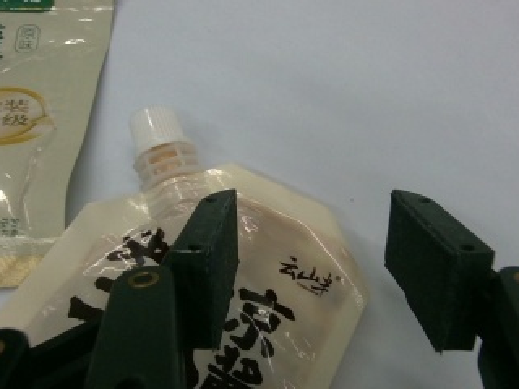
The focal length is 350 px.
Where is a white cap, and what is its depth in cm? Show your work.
Location: (156, 125)
Edges: (133, 134), (177, 123)
Apparent size = √((177 - 133)² + (134 - 123)²) = 45 px
Real size ≈ 1.8 cm
Depth = focal length · real size / apparent size = 350 · 1.8 / 45 = 14.0 cm
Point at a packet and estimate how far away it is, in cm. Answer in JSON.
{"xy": [25, 47], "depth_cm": 15.5}
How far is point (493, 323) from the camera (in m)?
0.066
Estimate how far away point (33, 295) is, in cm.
11.0
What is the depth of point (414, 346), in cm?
10.9
